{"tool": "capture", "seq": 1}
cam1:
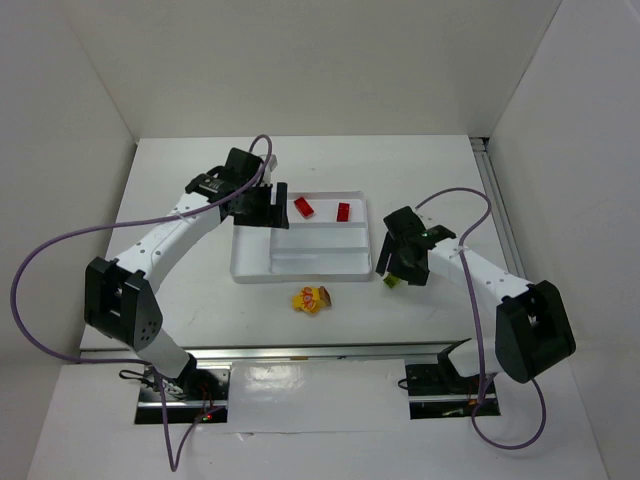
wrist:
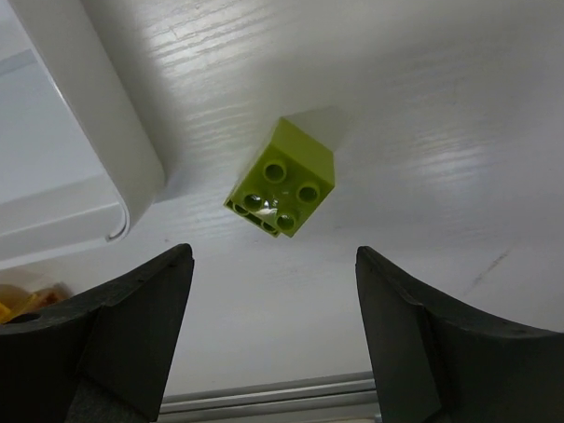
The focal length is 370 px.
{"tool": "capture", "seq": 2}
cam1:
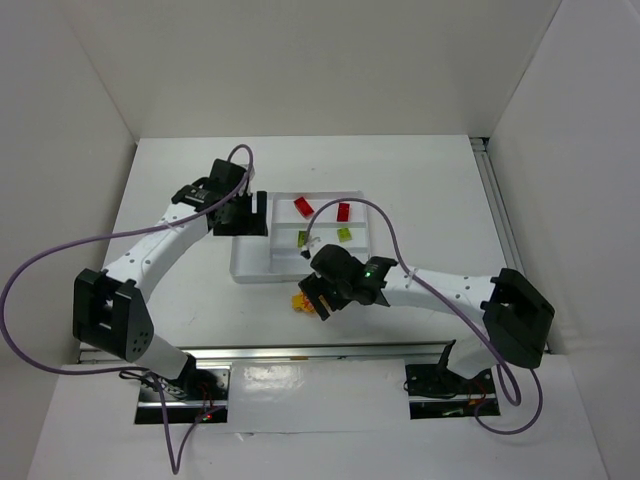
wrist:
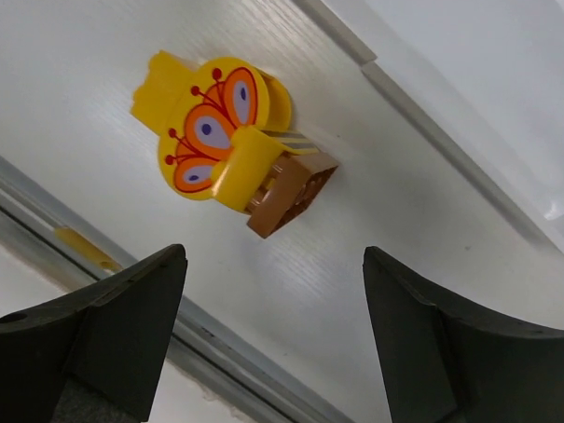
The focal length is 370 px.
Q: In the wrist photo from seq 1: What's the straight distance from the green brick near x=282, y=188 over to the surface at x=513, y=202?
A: My estimate is 4.7 in.
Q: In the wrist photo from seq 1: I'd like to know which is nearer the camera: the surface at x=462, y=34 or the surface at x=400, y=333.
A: The surface at x=400, y=333 sits closer.
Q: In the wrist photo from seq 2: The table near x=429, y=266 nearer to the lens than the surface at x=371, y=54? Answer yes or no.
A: no
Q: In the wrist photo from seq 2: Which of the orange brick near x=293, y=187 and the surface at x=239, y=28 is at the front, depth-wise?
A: Closer: the orange brick near x=293, y=187
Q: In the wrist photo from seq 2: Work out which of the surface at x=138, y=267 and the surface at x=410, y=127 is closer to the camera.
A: The surface at x=138, y=267 is the nearer one.
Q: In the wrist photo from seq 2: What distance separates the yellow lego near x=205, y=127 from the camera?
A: The depth is 6.0 in.
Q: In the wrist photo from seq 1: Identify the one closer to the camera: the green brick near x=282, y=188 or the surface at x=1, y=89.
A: The green brick near x=282, y=188 is closer.
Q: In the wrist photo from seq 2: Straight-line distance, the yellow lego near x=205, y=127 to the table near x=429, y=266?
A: ~5.6 in
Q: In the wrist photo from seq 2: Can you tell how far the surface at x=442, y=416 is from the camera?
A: Somewhere near 2.9 in.
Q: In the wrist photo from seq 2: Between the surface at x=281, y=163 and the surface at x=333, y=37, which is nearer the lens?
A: The surface at x=281, y=163, I think.
